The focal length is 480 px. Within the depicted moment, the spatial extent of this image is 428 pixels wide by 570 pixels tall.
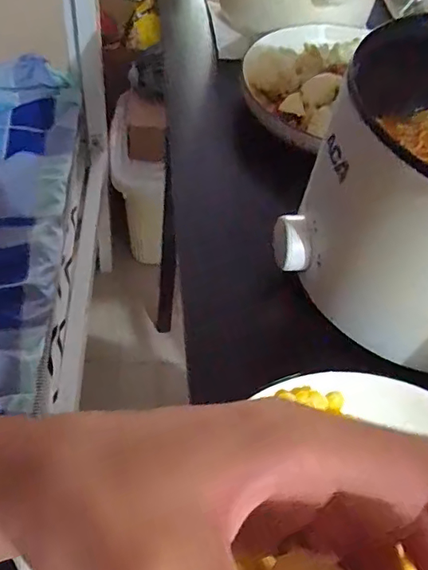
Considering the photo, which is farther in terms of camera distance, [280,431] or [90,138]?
[90,138]

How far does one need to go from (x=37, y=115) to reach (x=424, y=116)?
62.1 centimetres

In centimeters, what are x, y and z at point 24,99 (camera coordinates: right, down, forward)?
(-31.2, -30.5, 76.6)

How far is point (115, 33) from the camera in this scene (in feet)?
4.448

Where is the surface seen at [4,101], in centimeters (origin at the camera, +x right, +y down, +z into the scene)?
(-34.1, -29.9, 75.6)

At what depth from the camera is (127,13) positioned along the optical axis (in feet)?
4.274

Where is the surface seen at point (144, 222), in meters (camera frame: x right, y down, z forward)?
(-0.150, -0.135, 1.025)

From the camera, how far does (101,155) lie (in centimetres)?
91.6

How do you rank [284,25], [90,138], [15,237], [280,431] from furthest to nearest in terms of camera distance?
[90,138] → [15,237] → [284,25] → [280,431]

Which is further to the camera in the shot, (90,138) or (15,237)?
(90,138)

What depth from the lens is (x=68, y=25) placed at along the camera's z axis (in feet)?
2.429

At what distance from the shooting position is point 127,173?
979 mm

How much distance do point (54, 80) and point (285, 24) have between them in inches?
17.73

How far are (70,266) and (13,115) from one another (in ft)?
0.864

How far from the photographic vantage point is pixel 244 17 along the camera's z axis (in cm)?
50.3

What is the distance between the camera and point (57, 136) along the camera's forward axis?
2.406 ft

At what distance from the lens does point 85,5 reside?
0.710 meters

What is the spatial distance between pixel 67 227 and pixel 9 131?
0.190 meters

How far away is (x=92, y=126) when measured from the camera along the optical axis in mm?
863

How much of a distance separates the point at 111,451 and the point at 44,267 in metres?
0.523

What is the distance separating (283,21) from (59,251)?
385 mm

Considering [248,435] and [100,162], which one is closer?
[248,435]

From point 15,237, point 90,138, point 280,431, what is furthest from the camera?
point 90,138
